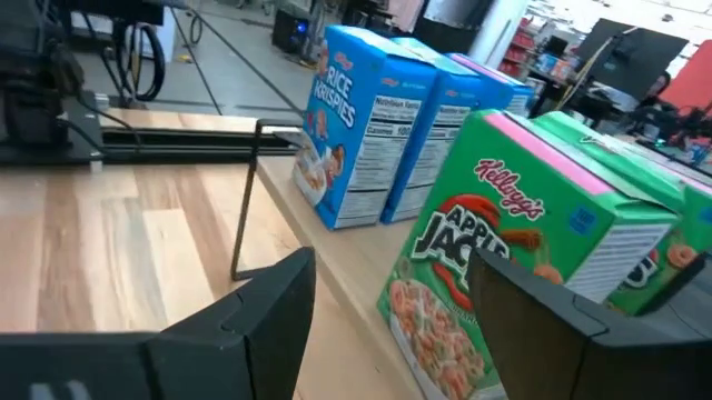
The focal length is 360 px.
Is the green cereal box at (527, 201) less than 9 cm from the gripper's fingertips? Format: JSON -> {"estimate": true}
In camera terms, does the TCP go up or down to point at the blue box at (374, 79)? Format: JSON -> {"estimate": "up"}
how far left or right do the fingers have to go to be in line with the blue box at (374, 79)
Answer in centimeters. Format: JSON Count right as positive. -> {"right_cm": -0.3}
Depth reading at the blue box at (374, 79)? Answer in centimeters. Format: JSON -> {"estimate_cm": 20.9}
